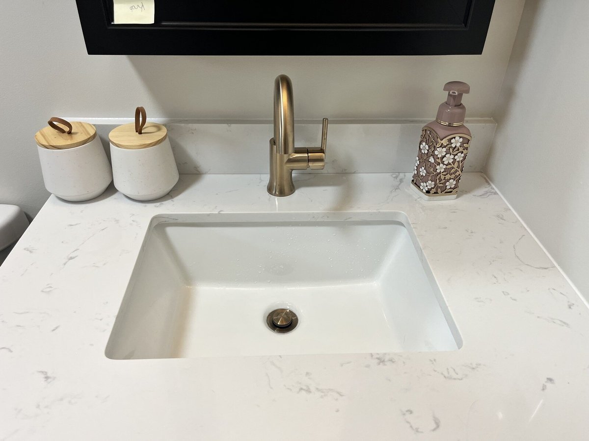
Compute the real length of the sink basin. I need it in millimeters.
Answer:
Approx. 509 mm.
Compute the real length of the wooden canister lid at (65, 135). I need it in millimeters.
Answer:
Approx. 95 mm.
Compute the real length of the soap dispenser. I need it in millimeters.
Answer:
Approx. 195 mm.
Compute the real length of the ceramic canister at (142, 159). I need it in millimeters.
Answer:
Approx. 147 mm.
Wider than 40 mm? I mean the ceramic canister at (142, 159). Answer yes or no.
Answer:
Yes.
